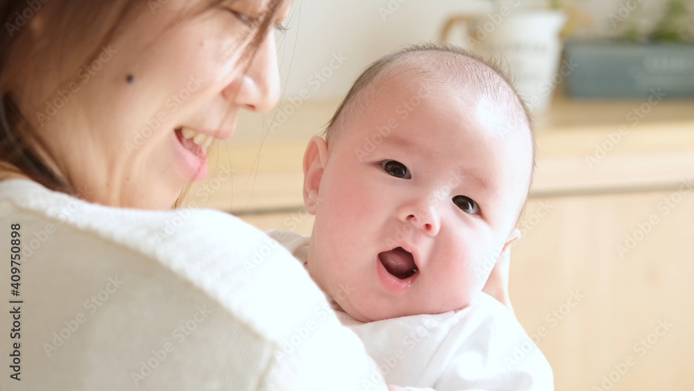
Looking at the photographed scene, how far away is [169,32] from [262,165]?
3.12 ft

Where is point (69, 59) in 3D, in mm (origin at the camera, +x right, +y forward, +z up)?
(-263, 627, 129)

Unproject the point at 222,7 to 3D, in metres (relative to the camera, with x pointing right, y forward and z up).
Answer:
(-0.13, 0.69, 0.19)

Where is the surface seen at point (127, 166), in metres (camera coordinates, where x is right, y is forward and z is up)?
(-0.24, 0.73, 0.03)

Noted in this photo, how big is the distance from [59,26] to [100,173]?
0.16m

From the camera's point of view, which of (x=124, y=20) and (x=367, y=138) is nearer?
(x=124, y=20)

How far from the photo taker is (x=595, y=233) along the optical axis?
6.31 feet

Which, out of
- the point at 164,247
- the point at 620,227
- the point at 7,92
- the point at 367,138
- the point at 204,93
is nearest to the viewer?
the point at 164,247

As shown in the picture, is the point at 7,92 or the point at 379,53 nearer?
the point at 7,92

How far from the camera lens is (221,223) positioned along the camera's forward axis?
1.71ft

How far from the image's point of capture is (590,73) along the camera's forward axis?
89.4 inches

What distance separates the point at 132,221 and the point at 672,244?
1.90 metres

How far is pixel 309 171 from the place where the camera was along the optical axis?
1.00 meters

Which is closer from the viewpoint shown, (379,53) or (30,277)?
(30,277)

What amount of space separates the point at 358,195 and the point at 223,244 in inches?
14.4

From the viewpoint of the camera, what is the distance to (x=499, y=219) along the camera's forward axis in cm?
91

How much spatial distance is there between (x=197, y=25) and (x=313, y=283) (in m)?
0.31

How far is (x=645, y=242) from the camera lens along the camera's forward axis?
198cm

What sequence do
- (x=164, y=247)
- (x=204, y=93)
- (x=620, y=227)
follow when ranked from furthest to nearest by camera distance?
(x=620, y=227)
(x=204, y=93)
(x=164, y=247)

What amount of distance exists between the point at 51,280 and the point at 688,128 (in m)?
1.90

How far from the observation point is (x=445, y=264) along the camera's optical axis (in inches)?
32.9

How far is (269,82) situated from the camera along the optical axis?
32.1 inches

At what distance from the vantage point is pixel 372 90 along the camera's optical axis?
96cm
